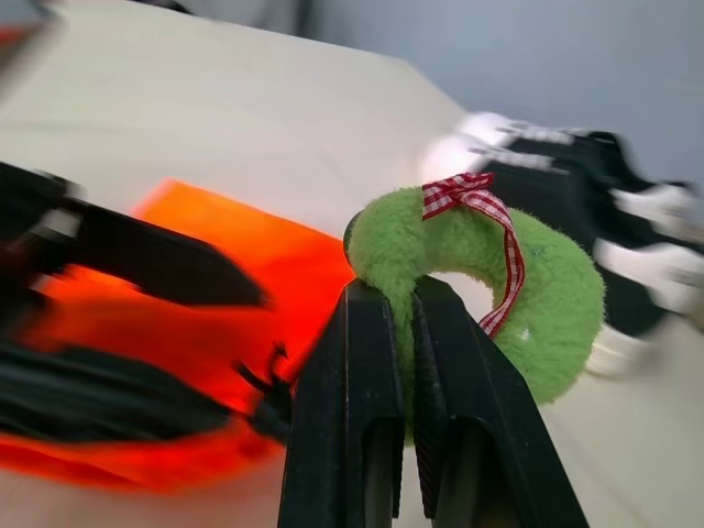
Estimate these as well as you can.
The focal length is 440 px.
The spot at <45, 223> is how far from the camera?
approx. 12.2 cm
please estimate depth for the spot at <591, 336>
approx. 8.8 cm
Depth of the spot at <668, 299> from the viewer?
approx. 28.9 cm
